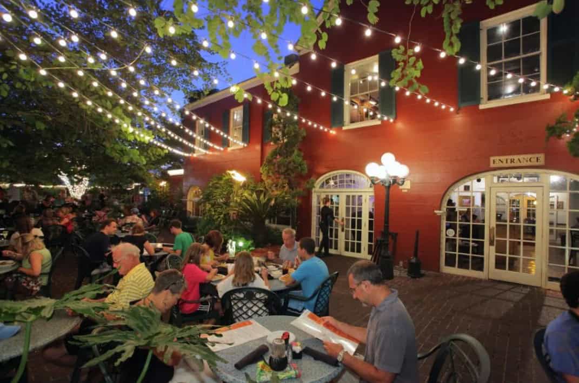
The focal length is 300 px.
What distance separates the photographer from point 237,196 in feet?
31.0

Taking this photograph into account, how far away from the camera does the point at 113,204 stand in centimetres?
1505

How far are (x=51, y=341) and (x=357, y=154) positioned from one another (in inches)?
304

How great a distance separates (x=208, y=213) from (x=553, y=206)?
9.06 meters

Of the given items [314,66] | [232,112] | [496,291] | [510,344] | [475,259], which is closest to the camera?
[510,344]

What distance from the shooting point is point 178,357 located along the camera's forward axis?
1777mm

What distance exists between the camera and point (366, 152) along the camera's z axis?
27.3 ft

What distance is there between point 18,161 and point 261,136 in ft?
22.8

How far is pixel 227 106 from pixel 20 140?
25.8 feet

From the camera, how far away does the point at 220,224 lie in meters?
9.18

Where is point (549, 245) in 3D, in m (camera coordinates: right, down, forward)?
(5.06, 1.05, 5.78)

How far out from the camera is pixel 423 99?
730cm

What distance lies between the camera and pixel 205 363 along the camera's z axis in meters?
1.87

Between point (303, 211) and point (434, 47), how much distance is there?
570cm

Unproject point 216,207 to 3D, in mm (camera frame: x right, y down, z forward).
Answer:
(-2408, 526, 9812)

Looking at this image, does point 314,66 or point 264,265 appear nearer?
point 264,265

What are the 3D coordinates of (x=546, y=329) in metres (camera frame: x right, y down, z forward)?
(1.61, 0.87, 1.87)

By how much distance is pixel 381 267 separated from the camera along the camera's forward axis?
639 centimetres

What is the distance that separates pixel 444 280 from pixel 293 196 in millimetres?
4531

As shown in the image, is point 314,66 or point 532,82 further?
point 314,66

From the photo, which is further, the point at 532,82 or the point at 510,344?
the point at 532,82

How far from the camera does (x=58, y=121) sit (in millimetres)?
5848

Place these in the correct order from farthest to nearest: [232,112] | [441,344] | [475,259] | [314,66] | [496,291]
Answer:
1. [232,112]
2. [314,66]
3. [475,259]
4. [496,291]
5. [441,344]
